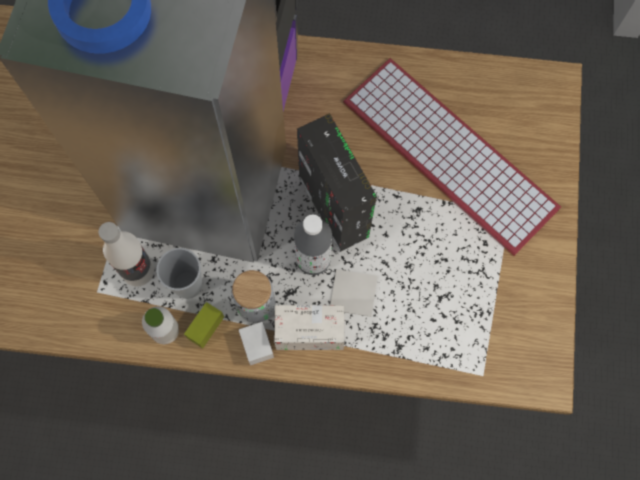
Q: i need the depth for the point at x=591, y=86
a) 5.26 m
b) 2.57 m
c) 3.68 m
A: b
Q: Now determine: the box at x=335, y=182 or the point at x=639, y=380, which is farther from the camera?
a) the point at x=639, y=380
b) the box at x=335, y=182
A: a
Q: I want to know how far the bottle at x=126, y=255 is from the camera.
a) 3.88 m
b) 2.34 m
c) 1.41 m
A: c
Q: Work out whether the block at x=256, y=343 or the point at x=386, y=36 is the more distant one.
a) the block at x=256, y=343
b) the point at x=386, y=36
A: b
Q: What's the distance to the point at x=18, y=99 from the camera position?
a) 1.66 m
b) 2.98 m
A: a
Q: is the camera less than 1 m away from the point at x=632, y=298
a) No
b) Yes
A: a
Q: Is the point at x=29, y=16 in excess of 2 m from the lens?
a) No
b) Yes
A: a
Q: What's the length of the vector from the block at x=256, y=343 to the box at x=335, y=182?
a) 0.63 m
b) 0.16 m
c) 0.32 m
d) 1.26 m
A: c
